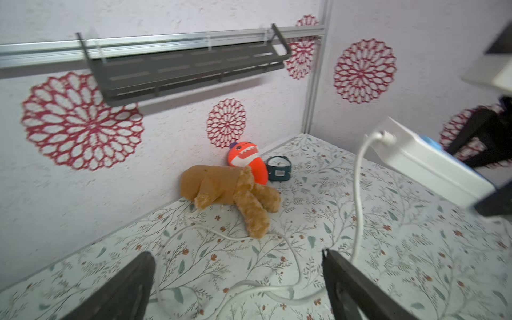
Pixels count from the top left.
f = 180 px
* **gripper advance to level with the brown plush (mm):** 349
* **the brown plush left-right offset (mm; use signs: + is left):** 87
